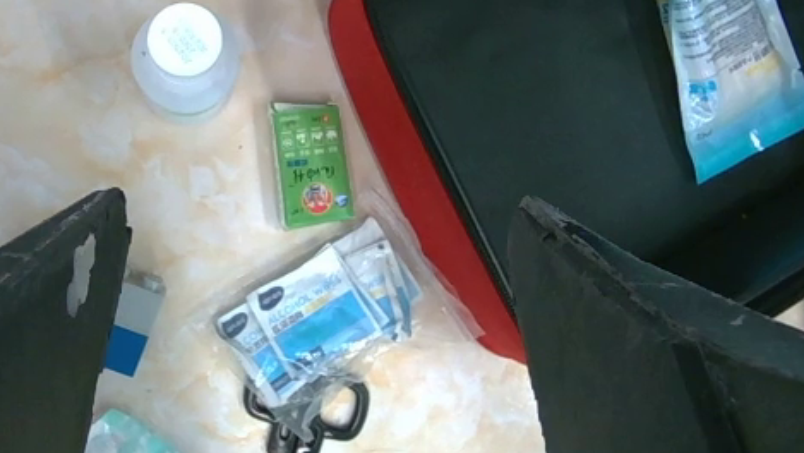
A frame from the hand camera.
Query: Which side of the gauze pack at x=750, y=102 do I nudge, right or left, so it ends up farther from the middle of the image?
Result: left
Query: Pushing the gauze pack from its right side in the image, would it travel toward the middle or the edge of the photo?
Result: the middle
